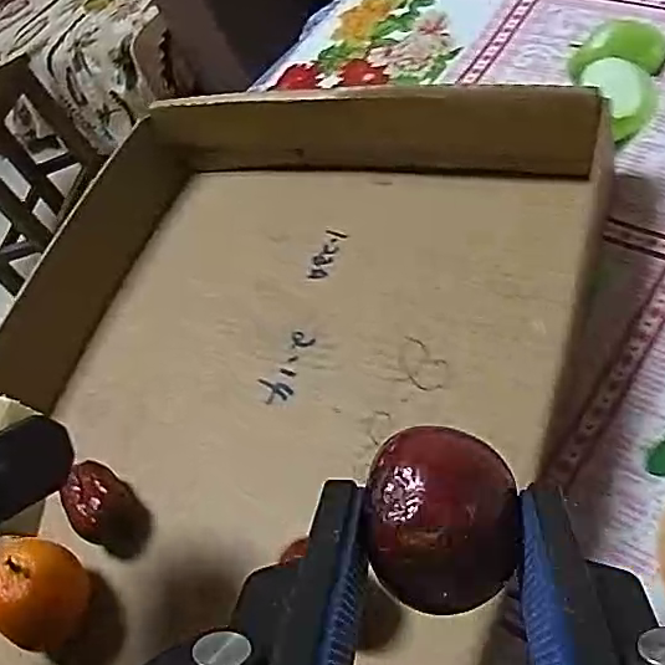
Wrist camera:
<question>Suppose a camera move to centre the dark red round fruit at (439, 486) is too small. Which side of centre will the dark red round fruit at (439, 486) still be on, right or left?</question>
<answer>right</answer>
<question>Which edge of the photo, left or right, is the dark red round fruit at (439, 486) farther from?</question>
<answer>left</answer>
